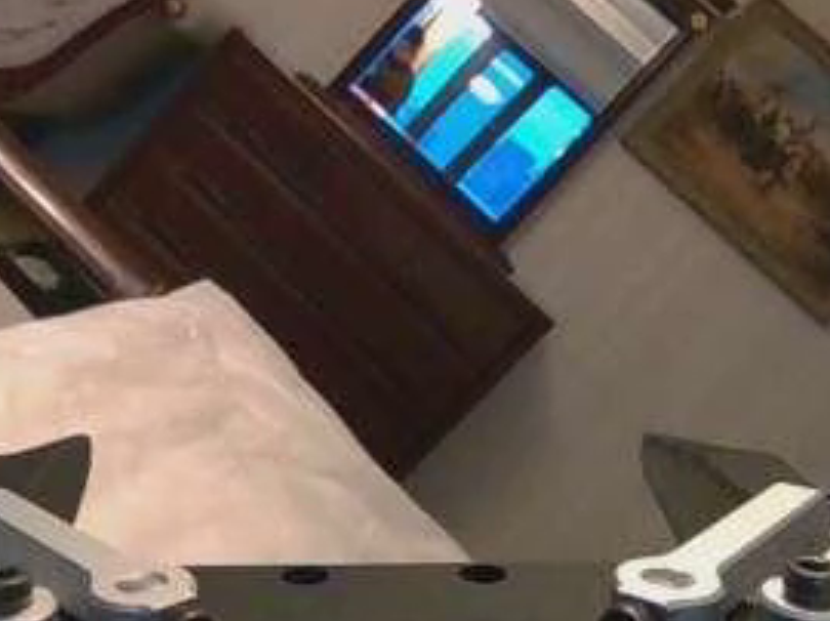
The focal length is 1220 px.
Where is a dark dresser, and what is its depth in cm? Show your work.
Pixel: (315, 241)
Opposite edges: (157, 115), (481, 398)
Size in pixels = √((481 - 157)² + (398 - 115)²) = 430 px
Real size ≈ 113.3 cm
Distance = focal length × real size / size in pixels = 1220 × 113.3 / 430 = 321.5 cm
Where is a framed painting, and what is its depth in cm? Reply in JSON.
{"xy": [797, 158], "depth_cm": 348.9}
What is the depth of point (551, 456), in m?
3.586
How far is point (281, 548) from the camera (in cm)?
115.3
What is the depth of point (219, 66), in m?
3.233
